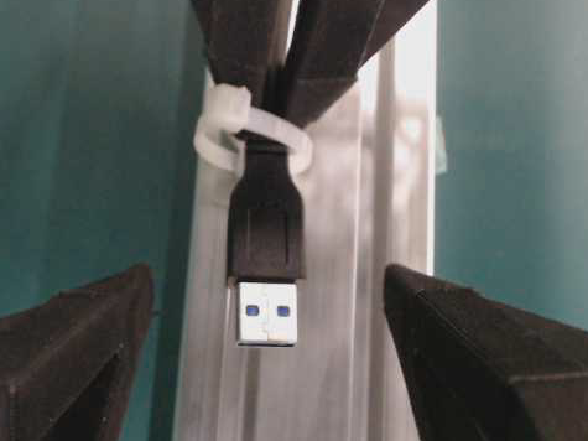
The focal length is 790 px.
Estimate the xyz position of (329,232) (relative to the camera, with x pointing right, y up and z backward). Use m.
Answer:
(0.009, -0.003, -0.188)

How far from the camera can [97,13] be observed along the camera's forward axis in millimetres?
231

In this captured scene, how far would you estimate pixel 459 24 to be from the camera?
0.231 m

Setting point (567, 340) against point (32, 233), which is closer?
point (567, 340)

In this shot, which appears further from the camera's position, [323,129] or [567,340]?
[323,129]

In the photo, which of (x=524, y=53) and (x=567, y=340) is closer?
(x=567, y=340)

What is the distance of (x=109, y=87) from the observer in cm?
22.4

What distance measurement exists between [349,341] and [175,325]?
0.162ft

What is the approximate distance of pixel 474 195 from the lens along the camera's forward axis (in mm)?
216

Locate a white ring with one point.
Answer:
[222, 125]

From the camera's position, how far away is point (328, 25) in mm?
133

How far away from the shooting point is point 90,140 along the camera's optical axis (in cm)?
21.9

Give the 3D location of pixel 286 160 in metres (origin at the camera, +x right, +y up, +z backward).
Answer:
(-0.001, 0.012, -0.159)

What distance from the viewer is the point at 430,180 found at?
0.193 metres

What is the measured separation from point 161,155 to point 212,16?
0.297 feet

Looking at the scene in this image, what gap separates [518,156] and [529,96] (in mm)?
19

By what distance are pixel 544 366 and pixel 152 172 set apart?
0.149 meters

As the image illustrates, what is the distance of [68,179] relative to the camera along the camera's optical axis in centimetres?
21.6
